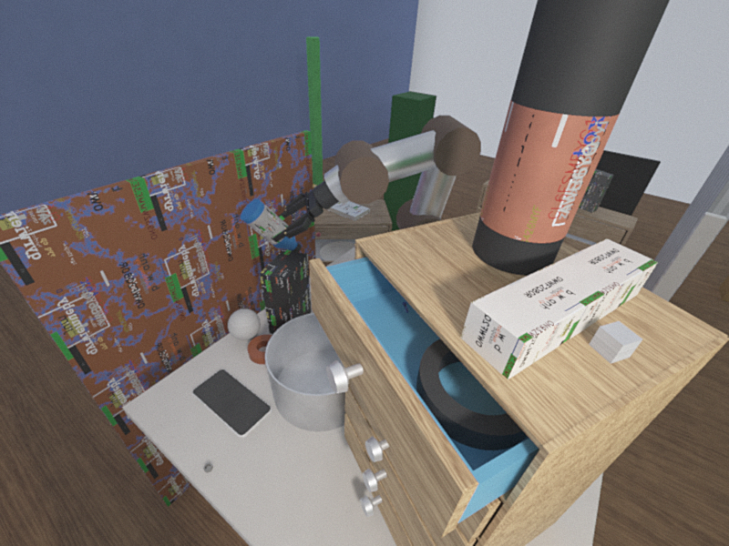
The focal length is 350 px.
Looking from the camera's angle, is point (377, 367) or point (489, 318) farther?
point (377, 367)

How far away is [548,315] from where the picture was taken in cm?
25.9

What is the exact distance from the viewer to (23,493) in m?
1.272

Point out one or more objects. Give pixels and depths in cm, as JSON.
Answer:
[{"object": "bottle", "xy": [268, 225], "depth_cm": 80.7}, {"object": "box", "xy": [286, 288], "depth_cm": 73.8}, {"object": "cube", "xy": [615, 341], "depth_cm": 27.0}]

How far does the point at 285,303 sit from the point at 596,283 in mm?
597

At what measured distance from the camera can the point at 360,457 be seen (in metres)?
0.574

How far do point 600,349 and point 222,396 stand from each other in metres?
0.646

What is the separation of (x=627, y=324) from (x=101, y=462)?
177.4 centimetres

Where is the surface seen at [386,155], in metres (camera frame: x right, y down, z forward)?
(0.047, -0.248, 0.745)

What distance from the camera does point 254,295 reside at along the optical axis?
1212 millimetres

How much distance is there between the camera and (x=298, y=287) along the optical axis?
791mm

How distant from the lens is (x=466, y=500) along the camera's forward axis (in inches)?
8.55

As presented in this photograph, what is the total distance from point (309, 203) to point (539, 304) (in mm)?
622

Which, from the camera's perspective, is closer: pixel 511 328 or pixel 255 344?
pixel 511 328

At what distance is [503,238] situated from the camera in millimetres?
355

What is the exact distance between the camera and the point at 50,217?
66.6cm

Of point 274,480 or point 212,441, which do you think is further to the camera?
point 212,441

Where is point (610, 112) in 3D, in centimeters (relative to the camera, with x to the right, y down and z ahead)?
(19.4, -12.6, 27.8)
